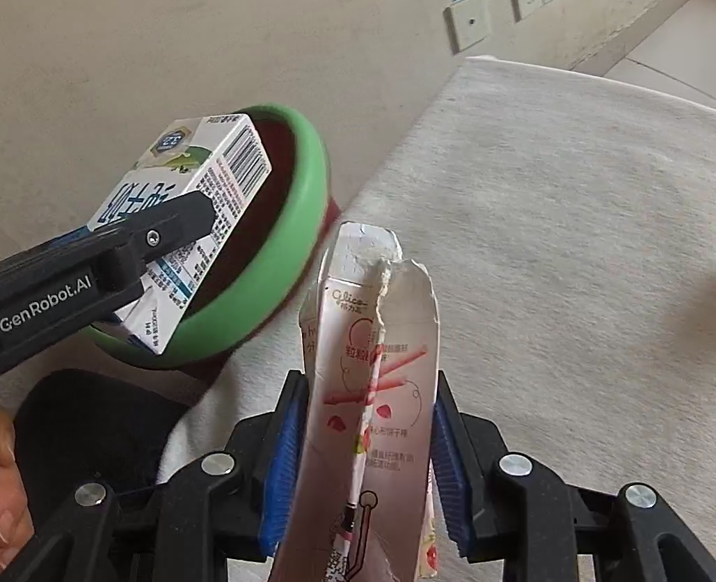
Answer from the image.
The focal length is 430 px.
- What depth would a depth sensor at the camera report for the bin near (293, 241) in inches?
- 10.4 inches
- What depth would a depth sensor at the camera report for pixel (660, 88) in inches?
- 32.9 inches
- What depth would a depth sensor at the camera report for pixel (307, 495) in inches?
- 3.6 inches
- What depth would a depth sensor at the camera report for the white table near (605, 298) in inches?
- 8.0 inches
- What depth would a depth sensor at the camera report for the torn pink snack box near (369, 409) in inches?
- 3.9 inches
